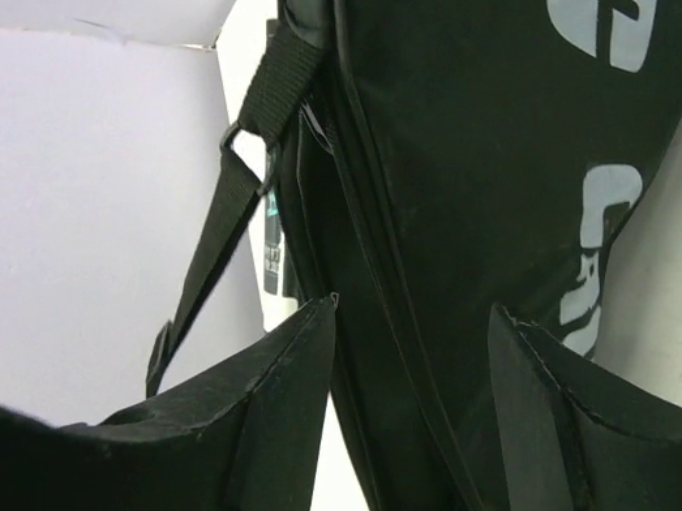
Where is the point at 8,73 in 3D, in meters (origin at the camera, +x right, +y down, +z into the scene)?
(-0.414, -0.230, 0.766)

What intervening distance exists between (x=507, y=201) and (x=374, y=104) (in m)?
0.073

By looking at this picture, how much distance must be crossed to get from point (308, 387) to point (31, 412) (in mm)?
724

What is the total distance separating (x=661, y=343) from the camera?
28.1 centimetres

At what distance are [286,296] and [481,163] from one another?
0.421m

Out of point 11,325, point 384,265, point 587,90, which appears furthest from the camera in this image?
point 11,325

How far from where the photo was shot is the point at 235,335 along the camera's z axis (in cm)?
83.1

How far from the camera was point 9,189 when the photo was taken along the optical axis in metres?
0.750

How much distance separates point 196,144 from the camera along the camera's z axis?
0.848 metres

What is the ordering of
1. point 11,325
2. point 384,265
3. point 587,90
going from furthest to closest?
1. point 11,325
2. point 587,90
3. point 384,265

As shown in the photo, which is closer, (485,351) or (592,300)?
(485,351)

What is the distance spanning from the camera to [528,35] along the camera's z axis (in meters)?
0.186

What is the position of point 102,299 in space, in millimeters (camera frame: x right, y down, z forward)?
(-301, 55, 774)

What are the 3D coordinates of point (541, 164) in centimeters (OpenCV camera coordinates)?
(7.8, -3.5, 21.1)

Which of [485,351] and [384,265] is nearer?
[384,265]

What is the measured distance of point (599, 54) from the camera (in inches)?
8.14

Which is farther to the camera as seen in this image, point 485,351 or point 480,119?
point 485,351

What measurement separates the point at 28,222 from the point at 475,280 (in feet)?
2.286

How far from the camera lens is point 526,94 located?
0.195 metres

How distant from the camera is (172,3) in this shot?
0.774 meters

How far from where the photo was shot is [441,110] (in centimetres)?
17.8

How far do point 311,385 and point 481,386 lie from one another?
125 mm

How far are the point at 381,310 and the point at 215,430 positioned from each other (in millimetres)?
133
